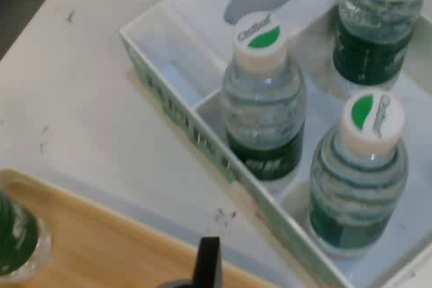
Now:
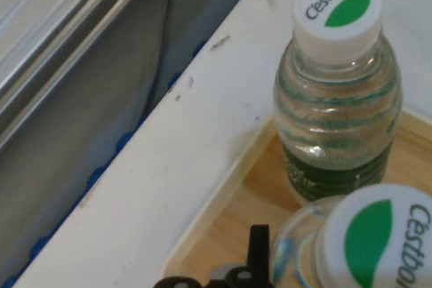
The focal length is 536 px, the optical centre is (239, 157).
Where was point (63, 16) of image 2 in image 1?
out of view
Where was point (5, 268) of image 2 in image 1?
out of view
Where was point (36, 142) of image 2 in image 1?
out of view
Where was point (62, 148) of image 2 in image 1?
out of view
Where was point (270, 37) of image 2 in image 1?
out of view
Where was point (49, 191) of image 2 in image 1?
out of view
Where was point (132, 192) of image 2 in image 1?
out of view
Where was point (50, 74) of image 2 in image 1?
out of view
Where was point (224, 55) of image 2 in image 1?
out of view
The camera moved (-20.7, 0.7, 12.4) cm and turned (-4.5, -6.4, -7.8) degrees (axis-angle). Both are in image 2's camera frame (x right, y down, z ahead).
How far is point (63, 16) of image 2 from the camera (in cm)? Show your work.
Match in image 1: out of view, so can't triangulate
Depth by eye ≈ 47.6 cm
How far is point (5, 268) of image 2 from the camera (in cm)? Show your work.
Match in image 1: out of view, so can't triangulate
Depth by eye ≈ 56.3 cm
